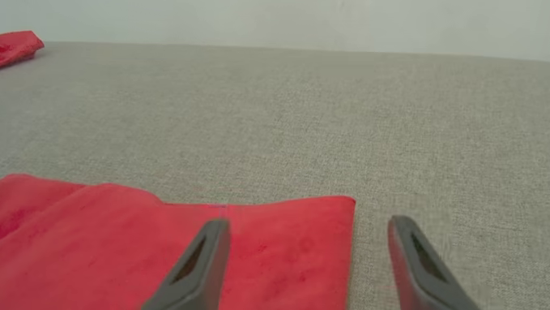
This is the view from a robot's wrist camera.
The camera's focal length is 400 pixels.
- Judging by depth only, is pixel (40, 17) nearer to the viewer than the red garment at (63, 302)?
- nope
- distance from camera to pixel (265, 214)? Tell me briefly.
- Somewhere near 0.207 metres.
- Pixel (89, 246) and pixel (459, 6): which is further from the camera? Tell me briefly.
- Looks like pixel (459, 6).
